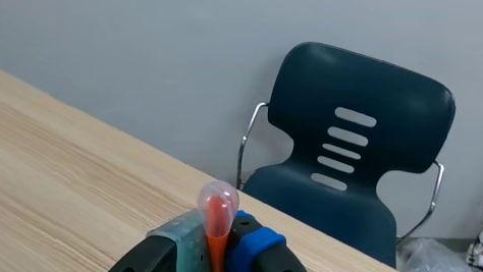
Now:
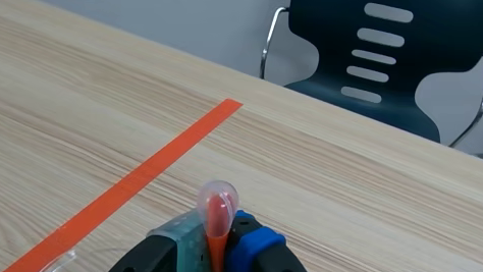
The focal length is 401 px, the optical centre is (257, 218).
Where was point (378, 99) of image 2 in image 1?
[344, 187]
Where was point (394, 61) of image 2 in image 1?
[359, 157]
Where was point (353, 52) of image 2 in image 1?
[323, 145]
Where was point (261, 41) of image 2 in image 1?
[243, 125]
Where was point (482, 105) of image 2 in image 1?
[432, 204]
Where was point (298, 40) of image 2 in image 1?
[275, 129]
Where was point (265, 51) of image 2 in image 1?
[245, 137]
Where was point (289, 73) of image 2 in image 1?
[266, 156]
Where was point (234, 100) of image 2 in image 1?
hidden
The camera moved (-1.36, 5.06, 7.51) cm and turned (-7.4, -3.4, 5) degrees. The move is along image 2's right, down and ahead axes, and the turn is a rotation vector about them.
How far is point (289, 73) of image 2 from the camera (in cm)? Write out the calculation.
Match in image 1: (266, 156)
Lens distortion: small
Corrected for the turn = (266, 156) rotated by (7.4, 3.4, -5) degrees = (283, 100)
Shift in y = 100 − 73 = 27 px
Pixels from centre = 100 − 218 = -118 px
Depth = (focal length × move down − pixels from centre × move ahead) / shift = (401 × 5.06 − (-118) × 7.51) / 27 = (2029.06 − (-886.18)) / 27 = 2915.24 / 27 = 108.0 cm
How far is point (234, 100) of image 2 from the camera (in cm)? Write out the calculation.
Match in image 1: hidden, so can't triangulate
Estimated depth ≈ 42.1 cm
